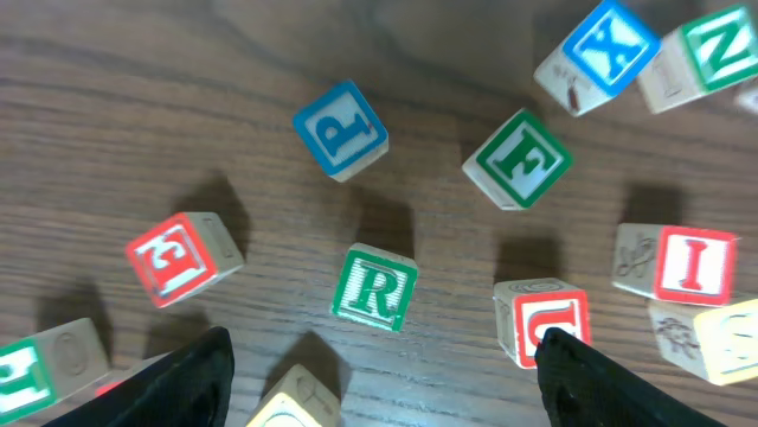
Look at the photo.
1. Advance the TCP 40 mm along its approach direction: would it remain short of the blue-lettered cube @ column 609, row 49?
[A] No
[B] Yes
B
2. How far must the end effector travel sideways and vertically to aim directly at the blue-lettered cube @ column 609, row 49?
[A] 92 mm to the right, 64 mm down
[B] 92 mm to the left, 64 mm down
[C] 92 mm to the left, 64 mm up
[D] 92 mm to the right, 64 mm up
D
